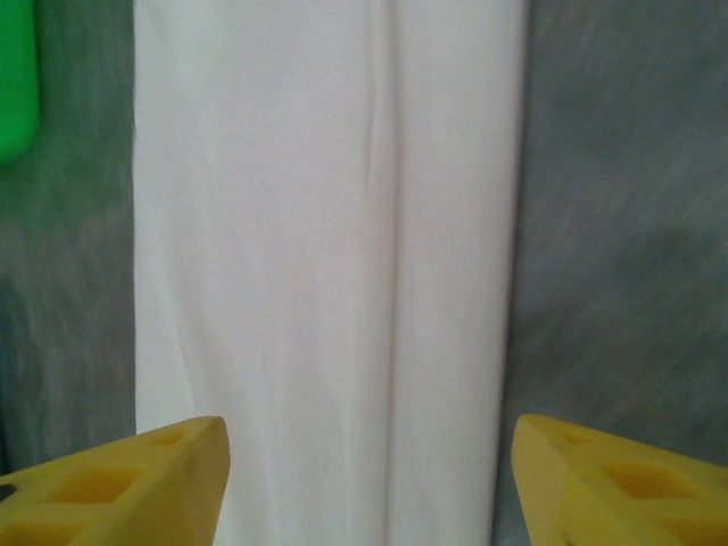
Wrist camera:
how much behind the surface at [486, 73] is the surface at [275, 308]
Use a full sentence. The range offset of the surface at [275, 308] beyond the surface at [486, 73] is 5.6 cm.
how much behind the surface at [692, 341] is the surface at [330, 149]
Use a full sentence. The range offset of the surface at [330, 149] beyond the surface at [692, 341] is 6.9 cm.
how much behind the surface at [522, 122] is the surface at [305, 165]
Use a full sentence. The range offset of the surface at [305, 165] beyond the surface at [522, 122] is 5.2 cm.
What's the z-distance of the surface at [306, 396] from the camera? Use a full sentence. The camera sees the surface at [306, 396] at a depth of 20.2 cm.
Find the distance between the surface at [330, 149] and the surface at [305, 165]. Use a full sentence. The distance separating the surface at [330, 149] and the surface at [305, 165] is roughly 1.5 cm.
